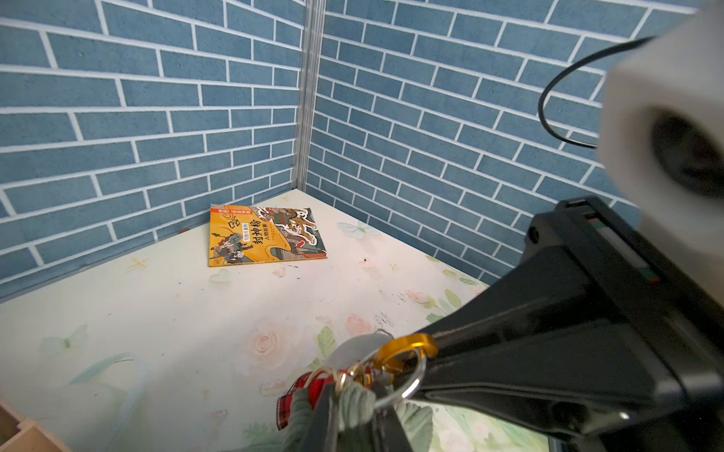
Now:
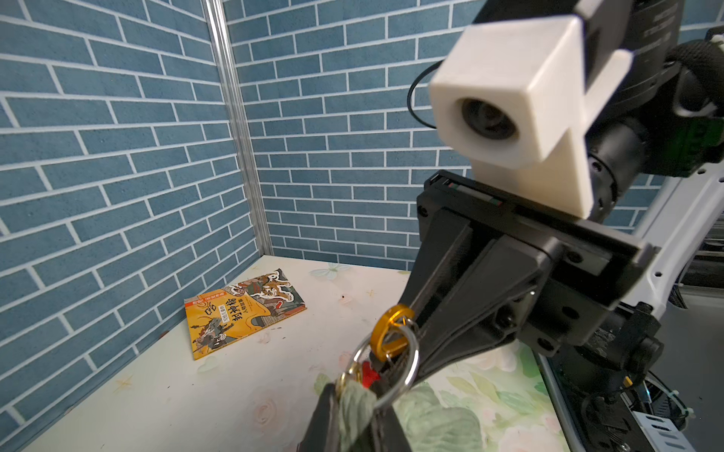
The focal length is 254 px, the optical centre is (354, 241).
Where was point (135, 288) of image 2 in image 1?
[168, 174]
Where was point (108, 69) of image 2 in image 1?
out of view
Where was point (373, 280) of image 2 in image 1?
[399, 255]
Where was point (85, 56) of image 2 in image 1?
out of view
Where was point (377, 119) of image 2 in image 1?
[468, 82]
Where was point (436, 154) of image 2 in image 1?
[518, 147]
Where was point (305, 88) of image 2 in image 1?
[399, 17]
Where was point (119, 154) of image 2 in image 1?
[183, 21]
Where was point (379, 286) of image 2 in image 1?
[403, 263]
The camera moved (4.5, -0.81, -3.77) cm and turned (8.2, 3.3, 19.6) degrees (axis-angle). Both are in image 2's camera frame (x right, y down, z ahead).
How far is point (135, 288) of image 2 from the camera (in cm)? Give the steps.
In image 1: (168, 174)
Lens distortion: small
With the camera's turn undone = (168, 174) rotated by (-8.2, -3.3, -19.6) degrees = (140, 279)
Shift in y = 279 − 288 = -9 px, too small to triangulate
Depth by eye ≈ 50.1 cm
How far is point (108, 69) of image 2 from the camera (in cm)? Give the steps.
In image 1: out of view, so can't triangulate
Depth by eye ≈ 43.7 cm
